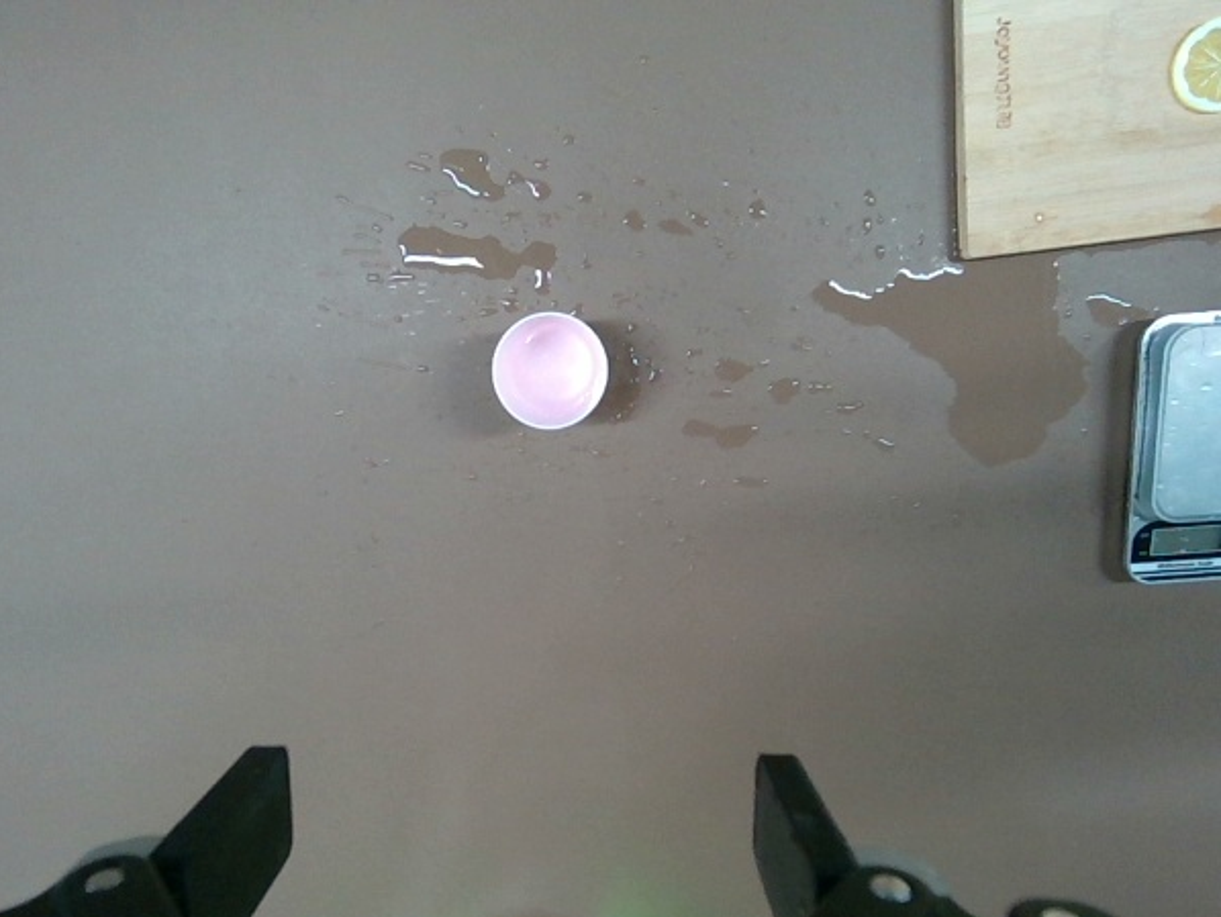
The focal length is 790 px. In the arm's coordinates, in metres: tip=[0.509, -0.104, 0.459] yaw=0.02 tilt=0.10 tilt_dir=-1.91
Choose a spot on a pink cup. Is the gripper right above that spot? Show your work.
Pink cup: at (552, 362)
Going straight down, the gripper lands at: (580, 473)
Error right in the picture ≈ -0.015 m
Error up in the picture ≈ 0.087 m
Picture right, in the arm's axes = (cos(yaw), sin(yaw)) = (cos(0.02), sin(0.02)) = (1.000, 0.020)
Picture up, in the arm's axes = (-sin(yaw), cos(yaw)) = (-0.020, 1.000)
Move = error right × picture right + error up × picture up = -0.015 × (1.000, 0.020) + 0.087 × (-0.020, 1.000) = (-0.017, 0.087) m
Goal = tip + move = (0.509, -0.104) + (-0.017, 0.087) = (0.492, -0.017) m
Length of the move = √((-0.017)² + 0.087²) = 0.089 m
Lined up (within 0.02 m)? 0.089 ≥ 0.02, so no
